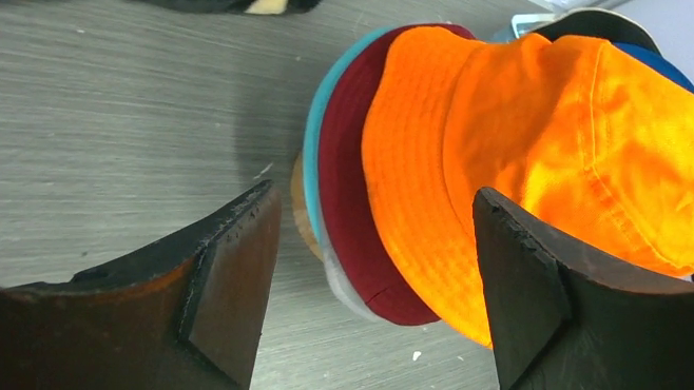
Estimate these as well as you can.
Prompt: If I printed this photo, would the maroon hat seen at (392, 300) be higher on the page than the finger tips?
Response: No

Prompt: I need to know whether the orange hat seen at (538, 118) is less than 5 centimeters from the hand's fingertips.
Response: No

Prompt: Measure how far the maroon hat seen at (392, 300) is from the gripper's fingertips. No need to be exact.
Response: About 19 centimeters

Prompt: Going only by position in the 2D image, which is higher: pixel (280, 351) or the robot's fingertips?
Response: The robot's fingertips

